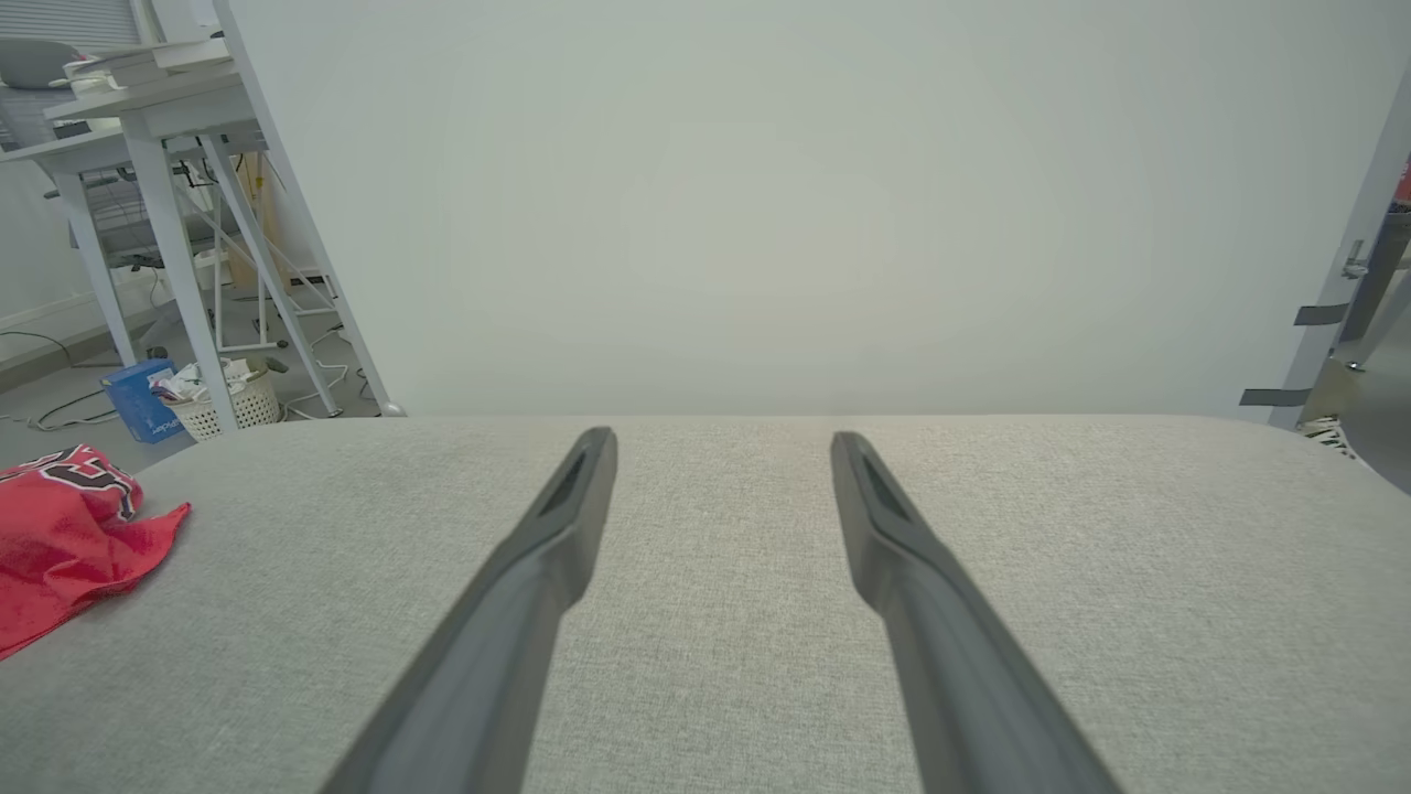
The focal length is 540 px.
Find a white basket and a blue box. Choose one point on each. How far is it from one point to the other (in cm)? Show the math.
White basket: at (257, 406), depth ≈ 134.8 cm
Blue box: at (149, 417), depth ≈ 140.6 cm
Offset across the image ≈ 36.5 cm
Depth offset = 140.6 - 134.8 = 5.8 cm
Distance = sqrt(offset across the image^2 + depth offset^2) = sqrt(36.5^2 + 5.8^2) = 37.0 cm
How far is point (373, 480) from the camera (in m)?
0.429
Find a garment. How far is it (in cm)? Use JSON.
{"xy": [115, 549], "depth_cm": 34.7}
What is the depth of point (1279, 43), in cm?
40.9
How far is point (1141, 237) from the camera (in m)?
0.508
